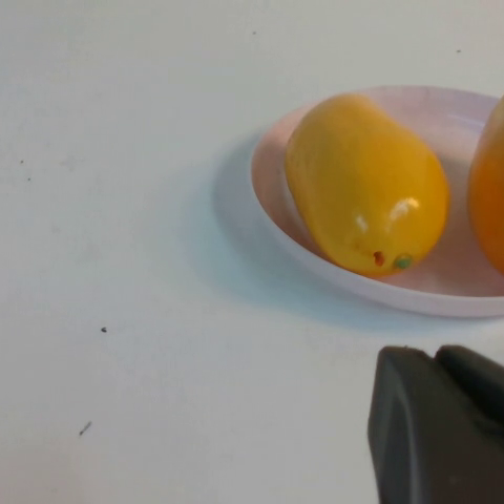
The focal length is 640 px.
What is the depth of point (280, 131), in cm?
37.6
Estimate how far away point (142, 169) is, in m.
0.378
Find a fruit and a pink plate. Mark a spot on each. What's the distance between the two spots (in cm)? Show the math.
Fruit: pixel (365, 195), depth ~ 27.5 cm
Pink plate: pixel (437, 299), depth ~ 27.2 cm
Difference in the image plane ~ 5.3 cm
Depth difference = 27.5 - 27.2 = 0.3 cm
Total distance = sqrt(difference in the image plane**2 + depth difference**2) = sqrt(5.3**2 + 0.3**2) = 5.3 cm
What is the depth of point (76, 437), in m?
0.244
